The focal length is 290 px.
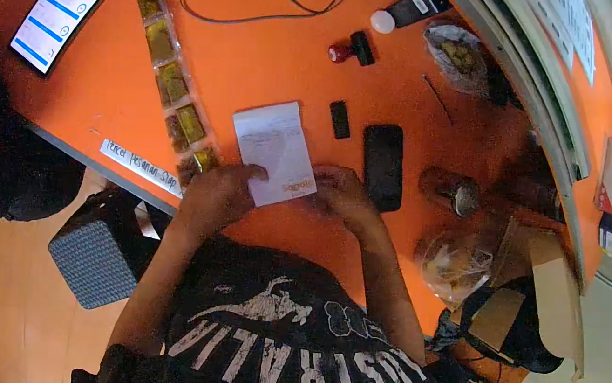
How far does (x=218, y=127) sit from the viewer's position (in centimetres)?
44.4

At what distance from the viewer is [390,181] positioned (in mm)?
539

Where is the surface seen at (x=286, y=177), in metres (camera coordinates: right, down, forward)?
(-0.032, -0.023, 0.465)

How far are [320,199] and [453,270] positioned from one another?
31.7 centimetres

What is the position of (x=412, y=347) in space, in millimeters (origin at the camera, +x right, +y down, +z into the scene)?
(184, 251, 401)

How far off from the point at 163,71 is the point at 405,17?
448 millimetres

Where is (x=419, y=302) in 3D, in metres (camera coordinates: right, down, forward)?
(0.302, 0.279, 0.662)

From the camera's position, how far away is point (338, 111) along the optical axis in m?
0.486

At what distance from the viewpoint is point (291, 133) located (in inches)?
18.21

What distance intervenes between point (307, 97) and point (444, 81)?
0.289 metres

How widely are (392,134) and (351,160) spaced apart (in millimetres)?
99

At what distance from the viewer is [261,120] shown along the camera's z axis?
45.3 centimetres

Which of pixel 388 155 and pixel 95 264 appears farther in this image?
pixel 95 264

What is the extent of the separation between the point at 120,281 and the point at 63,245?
22.9 centimetres

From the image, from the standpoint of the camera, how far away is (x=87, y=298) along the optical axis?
701mm

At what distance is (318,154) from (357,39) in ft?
0.741

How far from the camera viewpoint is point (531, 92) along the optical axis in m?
0.217

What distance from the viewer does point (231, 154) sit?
0.455 m

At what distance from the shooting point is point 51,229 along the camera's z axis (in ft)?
3.822
